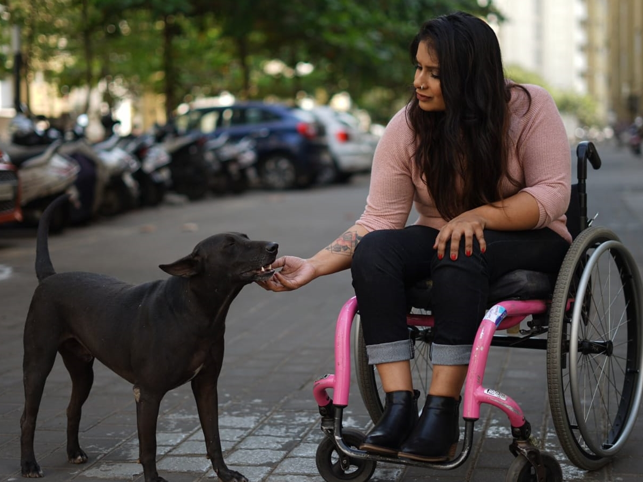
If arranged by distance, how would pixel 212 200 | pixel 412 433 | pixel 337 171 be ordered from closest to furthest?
pixel 412 433
pixel 212 200
pixel 337 171

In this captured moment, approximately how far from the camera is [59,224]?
1274 cm

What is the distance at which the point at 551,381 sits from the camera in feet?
11.0

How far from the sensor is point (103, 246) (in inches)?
447

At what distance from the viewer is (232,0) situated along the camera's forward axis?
2151 cm

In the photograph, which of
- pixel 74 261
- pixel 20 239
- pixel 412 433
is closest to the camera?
pixel 412 433

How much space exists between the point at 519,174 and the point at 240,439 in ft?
5.09

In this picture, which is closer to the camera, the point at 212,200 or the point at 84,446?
the point at 84,446

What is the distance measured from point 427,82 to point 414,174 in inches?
14.1

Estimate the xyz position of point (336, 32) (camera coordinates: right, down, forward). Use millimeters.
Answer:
(355, -4830, 24638)

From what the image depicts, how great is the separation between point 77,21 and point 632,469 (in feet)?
60.5

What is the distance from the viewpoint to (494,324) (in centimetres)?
328

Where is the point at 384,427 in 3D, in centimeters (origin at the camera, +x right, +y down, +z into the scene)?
(20, 59, 334)

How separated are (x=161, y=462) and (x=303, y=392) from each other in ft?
3.95

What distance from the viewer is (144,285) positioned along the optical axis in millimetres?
3660

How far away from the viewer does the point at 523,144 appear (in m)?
3.71

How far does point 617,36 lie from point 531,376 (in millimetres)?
61931

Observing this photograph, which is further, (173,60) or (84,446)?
(173,60)

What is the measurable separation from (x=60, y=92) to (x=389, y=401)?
2300 cm

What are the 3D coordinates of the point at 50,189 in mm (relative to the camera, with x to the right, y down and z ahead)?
(-3038, -580, 11961)

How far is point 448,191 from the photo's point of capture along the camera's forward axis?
3705 mm

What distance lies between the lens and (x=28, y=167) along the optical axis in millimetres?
11989
